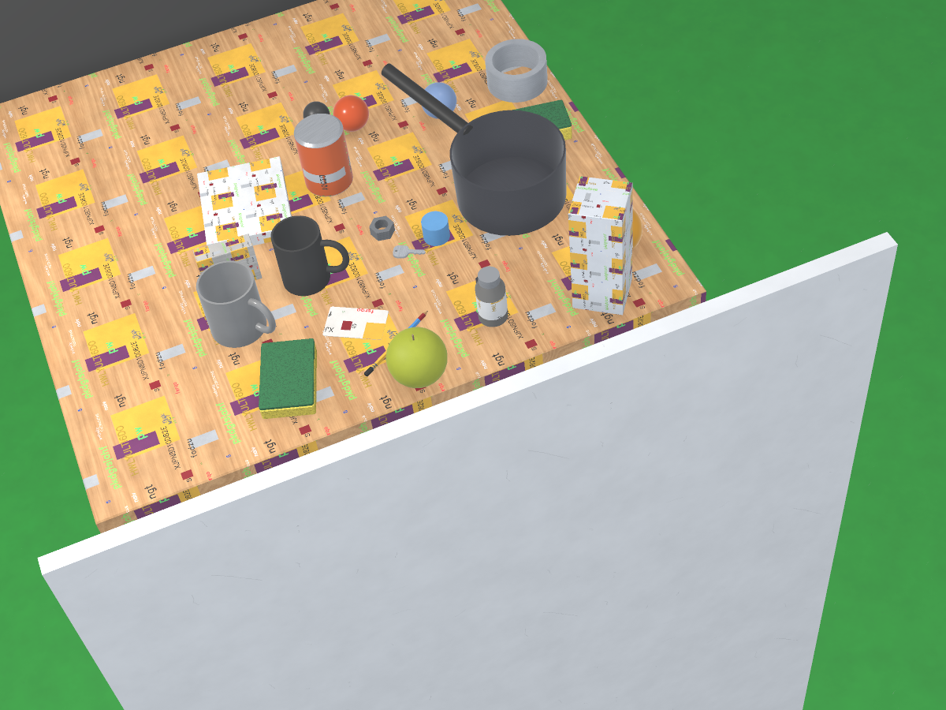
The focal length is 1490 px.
is the camera less than 17ft away from the can at (323, 155)
(Y/N)
Answer:
Y
is the camera less than 20ft away from the cylinder at (435, 228)
(Y/N)
Answer:
Y
is the camera less than 4ft away from the box at (243, 200)
(Y/N)
Answer:
N
